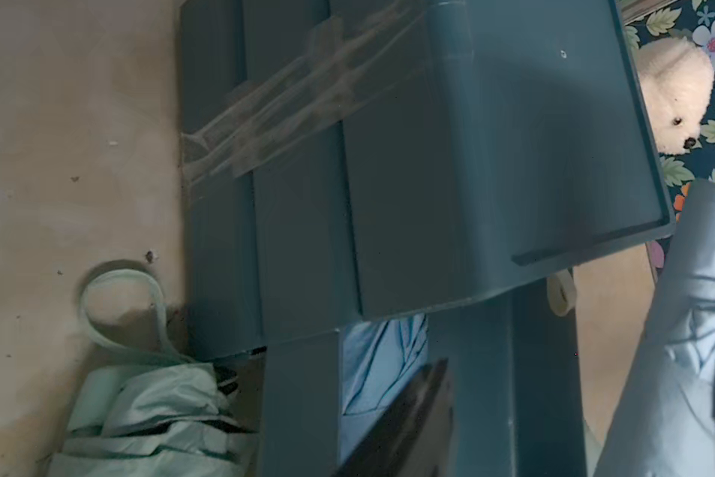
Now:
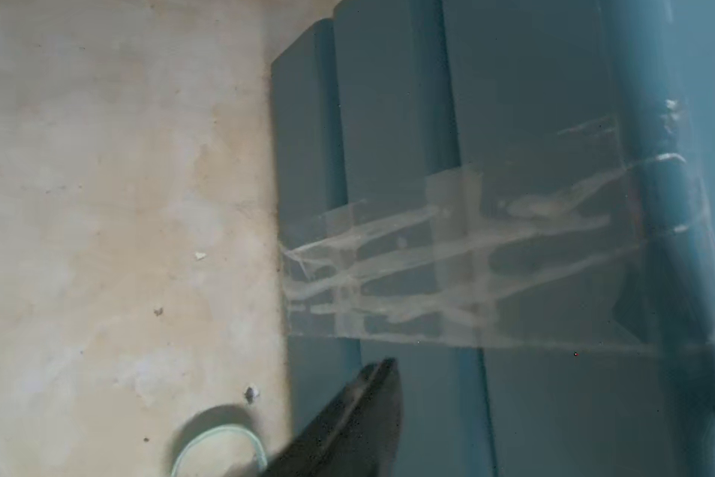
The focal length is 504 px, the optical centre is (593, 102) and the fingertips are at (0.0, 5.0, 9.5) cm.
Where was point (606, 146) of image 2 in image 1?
out of view
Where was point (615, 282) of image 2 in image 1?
[412, 40]
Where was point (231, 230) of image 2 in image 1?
[139, 129]
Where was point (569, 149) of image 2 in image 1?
out of view
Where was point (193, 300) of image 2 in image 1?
[104, 176]
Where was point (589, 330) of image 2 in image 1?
[400, 72]
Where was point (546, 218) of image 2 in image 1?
[379, 22]
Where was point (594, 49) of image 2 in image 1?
out of view
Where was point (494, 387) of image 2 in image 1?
[348, 146]
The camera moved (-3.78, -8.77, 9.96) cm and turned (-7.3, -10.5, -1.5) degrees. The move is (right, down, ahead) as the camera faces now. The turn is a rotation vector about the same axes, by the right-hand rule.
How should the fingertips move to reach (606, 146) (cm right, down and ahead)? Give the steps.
Same point in image 1: out of view, so can't triangulate
Depth ≈ 11.4 cm
Right of the camera = (x - centre x) * depth / focal length = (606 - 593) * 11.4 / 504 = 0.3 cm
Down from the camera = (y - centre y) * depth / focal length = (146 - 102) * 11.4 / 504 = 1.0 cm
From the fingertips = (right, down, depth) - fingertips = (0.3, 1.0, 11.4) - (0.0, 5.0, 9.5) = (0.3, -4.0, 1.9) cm
Between the fingers? no
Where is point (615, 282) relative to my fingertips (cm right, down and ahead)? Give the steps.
Same point in image 1: (412, 40)
Lens distortion: small
With the camera's turn undone = (412, 40) rotated by (7.3, 10.5, 1.5) degrees = (510, -26)
Parallax in y = -26 - 282 = -308 px
Pixels from centre = -26 - 102 = -128 px
Depth = (focal length * move down - pixels from centre * move ahead) / parallax = (504 * (-8.77) - (-128) * 9.96) / (-308) = (-4420.08 - (-1274.88)) / (-308) = -3145.2 / (-308) = 10.2 cm
Right of the camera ≈ 0.5 cm
Down from the camera ≈ 3.4 cm
From the fingertips = (right, down, depth) - fingertips = (0.5, 3.4, 10.2) - (0.0, 5.0, 9.5) = (0.5, -1.6, 0.7) cm
Between the fingers? maybe
